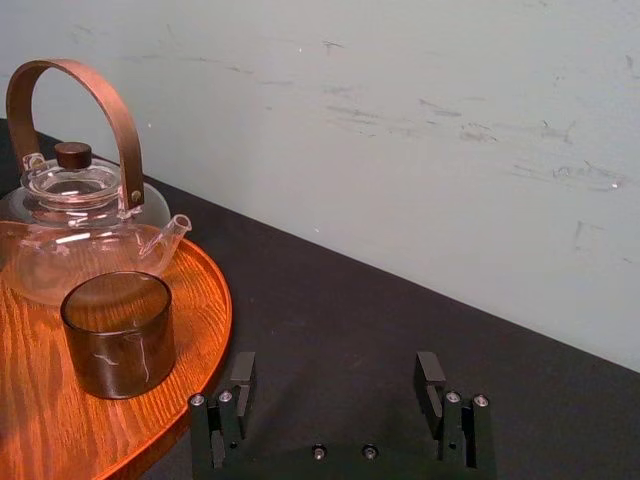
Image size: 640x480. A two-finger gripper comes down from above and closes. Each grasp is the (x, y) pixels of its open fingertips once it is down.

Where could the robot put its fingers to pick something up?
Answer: [[48, 347], [188, 319]]

